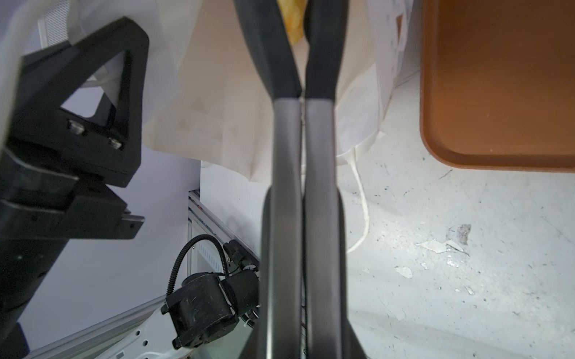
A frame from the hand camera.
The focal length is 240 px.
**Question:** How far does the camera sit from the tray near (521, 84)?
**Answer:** 16.7 centimeters

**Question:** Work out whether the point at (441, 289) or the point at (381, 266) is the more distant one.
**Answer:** The point at (381, 266)

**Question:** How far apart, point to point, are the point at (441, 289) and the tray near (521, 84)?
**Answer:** 17.4 centimeters

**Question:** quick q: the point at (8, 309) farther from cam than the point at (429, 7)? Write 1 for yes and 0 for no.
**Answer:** 0

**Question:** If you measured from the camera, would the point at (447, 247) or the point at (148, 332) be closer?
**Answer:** The point at (447, 247)

